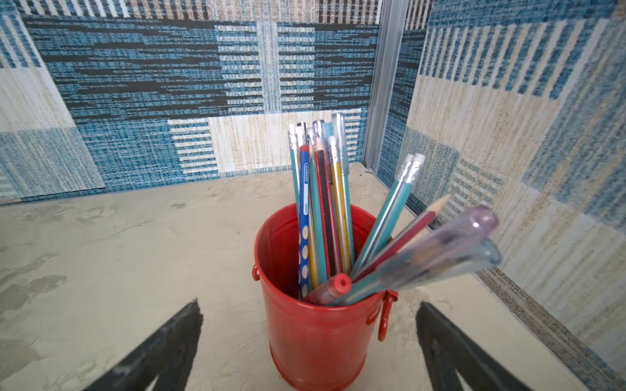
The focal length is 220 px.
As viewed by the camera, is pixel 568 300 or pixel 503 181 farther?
pixel 503 181

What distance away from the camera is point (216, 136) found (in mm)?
449

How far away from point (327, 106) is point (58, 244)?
0.487 metres

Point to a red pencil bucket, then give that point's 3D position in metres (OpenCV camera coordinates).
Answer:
(315, 331), at (0.004, 0.076, 0.131)

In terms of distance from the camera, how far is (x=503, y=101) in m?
0.261

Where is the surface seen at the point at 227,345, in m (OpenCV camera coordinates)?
(-0.075, 0.131, 0.203)

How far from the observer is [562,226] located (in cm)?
22.4

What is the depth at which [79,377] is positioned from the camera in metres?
0.182

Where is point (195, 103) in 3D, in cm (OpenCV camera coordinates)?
(-21.2, -15.8, 41.1)

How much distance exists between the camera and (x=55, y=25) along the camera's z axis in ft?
1.042

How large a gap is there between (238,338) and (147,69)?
1.360 ft

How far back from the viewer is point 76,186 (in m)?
0.421

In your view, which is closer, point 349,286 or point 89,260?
point 349,286

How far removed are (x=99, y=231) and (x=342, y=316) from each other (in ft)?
1.251

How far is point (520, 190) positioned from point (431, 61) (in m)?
0.220

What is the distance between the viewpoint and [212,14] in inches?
14.03

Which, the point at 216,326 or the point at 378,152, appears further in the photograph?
the point at 378,152

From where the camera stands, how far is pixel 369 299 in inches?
4.61
